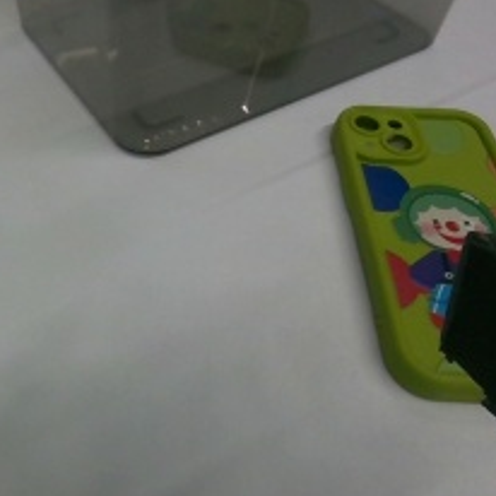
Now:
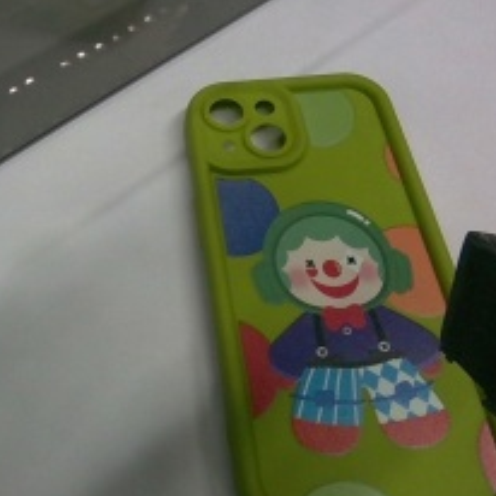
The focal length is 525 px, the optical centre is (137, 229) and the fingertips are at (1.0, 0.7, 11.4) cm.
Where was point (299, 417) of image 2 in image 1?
[435, 312]
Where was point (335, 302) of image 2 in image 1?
[456, 246]
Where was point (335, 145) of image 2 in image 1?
[450, 153]
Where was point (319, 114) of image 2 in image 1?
[436, 133]
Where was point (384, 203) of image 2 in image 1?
[489, 192]
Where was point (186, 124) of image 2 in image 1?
[333, 132]
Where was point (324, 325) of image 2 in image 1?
[449, 259]
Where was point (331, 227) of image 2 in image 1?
[449, 201]
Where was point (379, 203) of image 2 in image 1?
[485, 191]
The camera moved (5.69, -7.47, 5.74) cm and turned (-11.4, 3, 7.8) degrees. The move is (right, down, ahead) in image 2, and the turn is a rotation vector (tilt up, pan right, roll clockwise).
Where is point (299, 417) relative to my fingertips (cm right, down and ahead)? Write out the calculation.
Same point in image 1: (435, 312)
Lens distortion: small
Without the rotation = (435, 312) rotated by (11.4, -3, -7.8) degrees = (400, 168)
Shift in y = 168 − 417 = -249 px
Pixels from centre = 168 − 229 = -61 px
Depth = (focal length × move down − pixels from centre × move ahead) / shift = (525 × (-7.47) − (-61) × 5.74) / (-249) = (-3921.75 − (-350.14)) / (-249) = -3571.61 / (-249) = 14.3 cm
Right of the camera = (x − centre x) × depth / focal length = (299 − 137) × 14.3 / 525 = 4.4 cm
Down from the camera = (y − centre y) × depth / focal length = (417 − 229) × 14.3 / 525 = 5.1 cm
Offset = (right, down, depth) − fingertips = (4.4, 5.1, 14.3) − (1.0, 0.7, 11.4) = (3.4, 4.4, 2.9) cm
If I closed now, would that point be between the fingertips? no
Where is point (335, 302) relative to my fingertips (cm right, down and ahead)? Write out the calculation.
Same point in image 1: (456, 246)
Lens distortion: small
Without the rotation = (456, 246) rotated by (11.4, -3, -7.8) degrees = (418, 100)
Shift in y = 100 − 302 = -202 px
Pixels from centre = 100 − 229 = -129 px
Depth = (focal length × move down − pixels from centre × move ahead) / shift = (525 × (-7.47) − (-129) × 5.74) / (-202) = (-3921.75 − (-740.46)) / (-202) = -3181.29 / (-202) = 15.7 cm
Right of the camera = (x − centre x) × depth / focal length = (335 − 137) × 15.7 / 525 = 5.9 cm
Down from the camera = (y − centre y) × depth / focal length = (302 − 229) × 15.7 / 525 = 2.2 cm
Offset = (right, down, depth) − fingertips = (5.9, 2.2, 15.7) − (1.0, 0.7, 11.4) = (4.9, 1.5, 4.3) cm
If I closed now, would that point be between the fingertips? no
